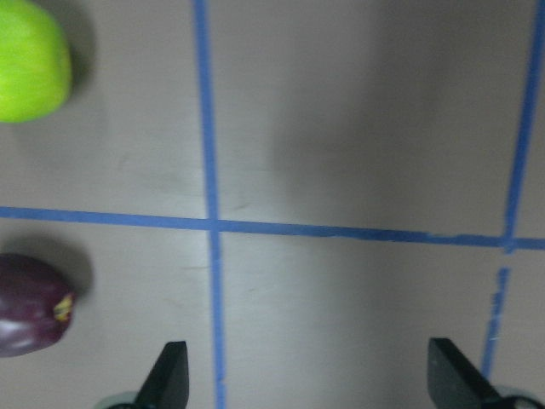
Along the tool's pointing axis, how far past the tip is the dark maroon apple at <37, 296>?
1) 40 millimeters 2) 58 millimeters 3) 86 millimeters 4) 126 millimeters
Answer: 4
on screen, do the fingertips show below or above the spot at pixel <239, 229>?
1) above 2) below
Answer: 2
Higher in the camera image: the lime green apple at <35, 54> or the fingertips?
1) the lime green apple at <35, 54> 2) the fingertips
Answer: 1
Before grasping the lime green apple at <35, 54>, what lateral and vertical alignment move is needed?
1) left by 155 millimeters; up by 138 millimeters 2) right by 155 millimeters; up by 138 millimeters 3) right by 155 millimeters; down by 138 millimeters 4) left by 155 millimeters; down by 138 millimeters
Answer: 1
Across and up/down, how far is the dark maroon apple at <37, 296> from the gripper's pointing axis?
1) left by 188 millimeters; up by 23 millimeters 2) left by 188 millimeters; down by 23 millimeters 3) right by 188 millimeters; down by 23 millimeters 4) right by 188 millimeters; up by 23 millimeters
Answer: 2
